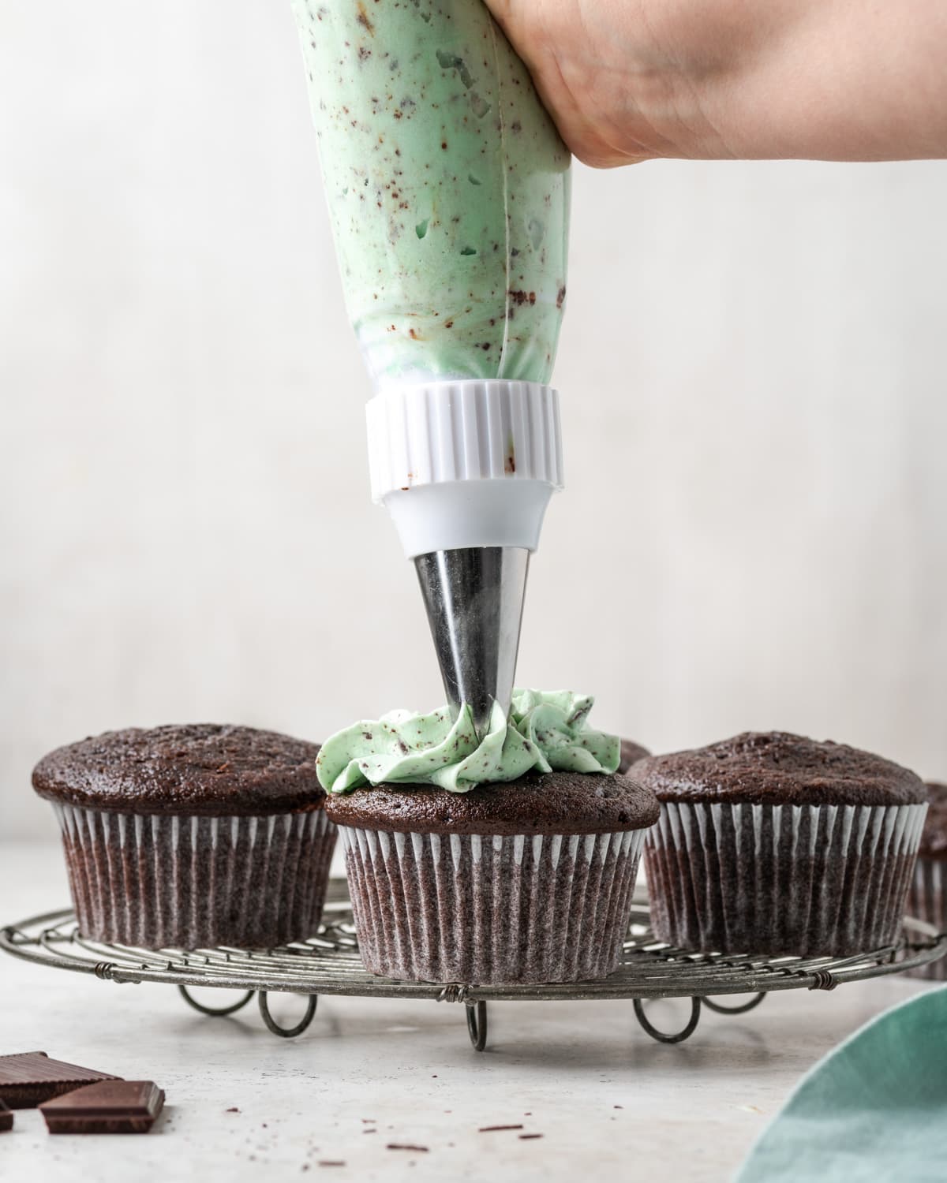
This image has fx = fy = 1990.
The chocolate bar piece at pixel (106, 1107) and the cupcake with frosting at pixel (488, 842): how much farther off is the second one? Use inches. 2.3 inches
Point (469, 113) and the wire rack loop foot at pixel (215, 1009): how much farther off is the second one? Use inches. 4.9 inches
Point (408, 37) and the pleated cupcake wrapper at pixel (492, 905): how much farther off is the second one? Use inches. 3.4 inches
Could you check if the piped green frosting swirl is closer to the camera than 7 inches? no
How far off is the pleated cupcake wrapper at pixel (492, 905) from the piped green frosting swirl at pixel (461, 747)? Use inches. 1.6 inches
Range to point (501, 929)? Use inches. 16.9 inches
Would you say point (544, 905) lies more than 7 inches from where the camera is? yes
